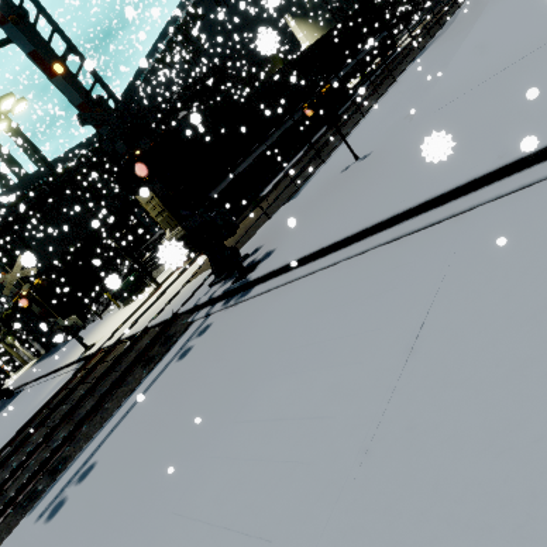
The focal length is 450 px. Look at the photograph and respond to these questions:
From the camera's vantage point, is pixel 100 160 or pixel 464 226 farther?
pixel 100 160

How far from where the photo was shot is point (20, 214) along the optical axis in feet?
101

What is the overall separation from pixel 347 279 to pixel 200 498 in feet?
13.5

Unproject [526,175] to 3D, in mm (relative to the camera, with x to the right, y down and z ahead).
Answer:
(3206, -1198, 6315)

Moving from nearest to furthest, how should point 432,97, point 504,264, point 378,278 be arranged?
point 504,264 → point 378,278 → point 432,97

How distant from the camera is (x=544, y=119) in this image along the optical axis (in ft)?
22.9

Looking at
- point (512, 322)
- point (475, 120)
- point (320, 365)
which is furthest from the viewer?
point (475, 120)

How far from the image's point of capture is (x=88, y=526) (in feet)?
20.2

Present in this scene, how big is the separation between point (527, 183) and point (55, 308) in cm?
3180

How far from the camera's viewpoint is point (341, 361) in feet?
18.1

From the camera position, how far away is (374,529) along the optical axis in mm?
3237

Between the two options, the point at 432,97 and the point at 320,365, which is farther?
the point at 432,97

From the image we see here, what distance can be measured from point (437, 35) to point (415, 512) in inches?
1211

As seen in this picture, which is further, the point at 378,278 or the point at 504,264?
the point at 378,278

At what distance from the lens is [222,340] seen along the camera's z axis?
9.22m

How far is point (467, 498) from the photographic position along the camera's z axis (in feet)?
9.87

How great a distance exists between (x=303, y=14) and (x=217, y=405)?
46.2 m

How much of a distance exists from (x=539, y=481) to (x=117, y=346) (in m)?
15.8

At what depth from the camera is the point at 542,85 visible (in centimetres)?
827

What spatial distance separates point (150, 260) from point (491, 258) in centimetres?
2823

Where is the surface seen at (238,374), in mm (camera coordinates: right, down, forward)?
(-584, 1679, 7218)

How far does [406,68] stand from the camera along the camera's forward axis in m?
25.2

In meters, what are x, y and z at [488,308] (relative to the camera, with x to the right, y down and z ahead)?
(2.08, 0.37, 4.61)
